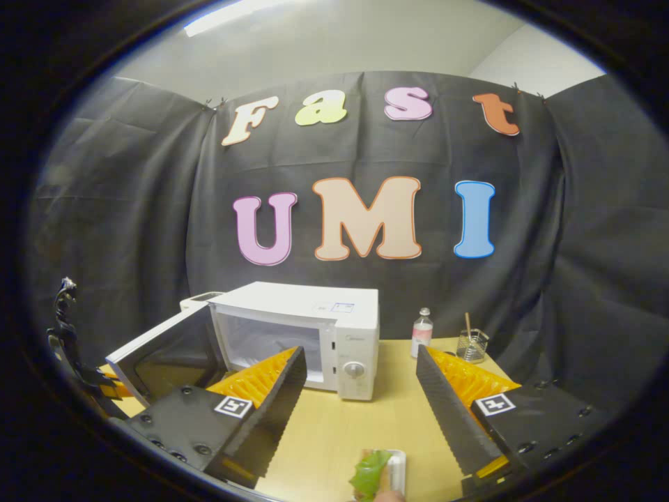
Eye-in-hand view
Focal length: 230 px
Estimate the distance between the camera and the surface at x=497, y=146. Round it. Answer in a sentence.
The surface at x=497, y=146 has a depth from the camera of 24 inches.
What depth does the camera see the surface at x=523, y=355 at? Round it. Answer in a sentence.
The distance between the lens and the surface at x=523, y=355 is 24 inches.
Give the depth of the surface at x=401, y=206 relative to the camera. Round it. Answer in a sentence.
The scene depth at the surface at x=401, y=206 is 28 inches.
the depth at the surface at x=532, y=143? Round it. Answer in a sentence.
In this image, the depth of the surface at x=532, y=143 is roughly 21 inches.
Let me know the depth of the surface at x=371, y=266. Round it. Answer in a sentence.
From the viewpoint of this photo, the surface at x=371, y=266 is 30 inches away.
